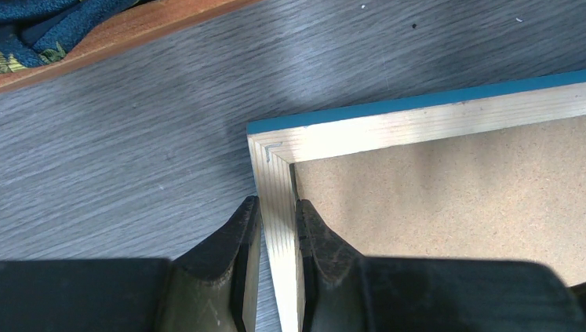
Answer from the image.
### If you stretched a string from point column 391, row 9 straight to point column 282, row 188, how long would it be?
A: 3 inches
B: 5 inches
A

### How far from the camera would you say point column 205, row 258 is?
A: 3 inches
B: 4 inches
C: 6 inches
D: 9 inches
A

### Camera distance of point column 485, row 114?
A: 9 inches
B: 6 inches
B

